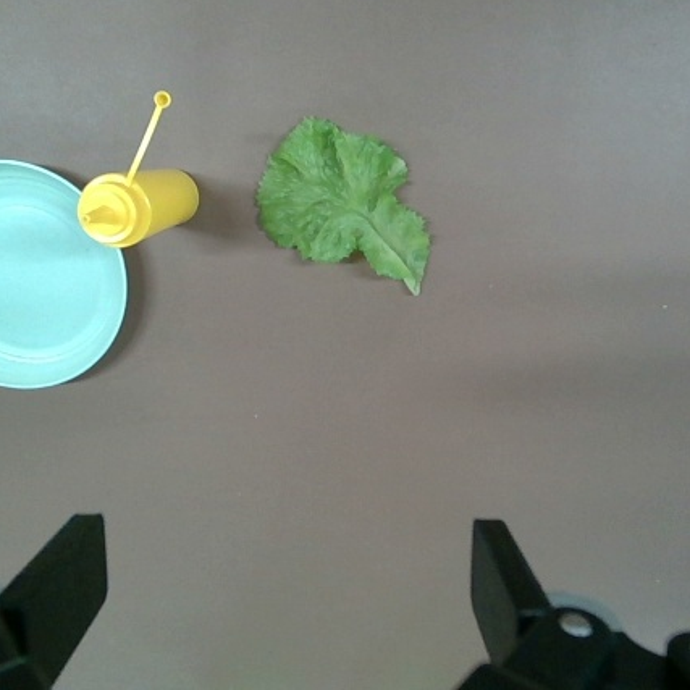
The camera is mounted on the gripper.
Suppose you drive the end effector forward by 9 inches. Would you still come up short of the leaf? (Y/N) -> Y
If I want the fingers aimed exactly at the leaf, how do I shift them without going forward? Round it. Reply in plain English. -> Centering the claw on the leaf means moving it 0 inches to the right and 4 inches up.
